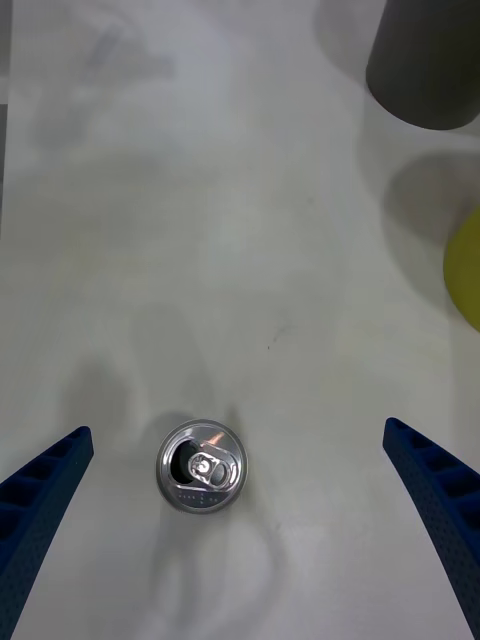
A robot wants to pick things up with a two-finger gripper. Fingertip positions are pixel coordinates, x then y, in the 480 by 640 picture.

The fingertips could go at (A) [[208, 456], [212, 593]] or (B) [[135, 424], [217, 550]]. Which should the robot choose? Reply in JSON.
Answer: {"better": "B", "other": "finger_hits_object"}

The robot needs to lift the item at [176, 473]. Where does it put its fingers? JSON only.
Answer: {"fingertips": [[164, 420], [240, 513]]}

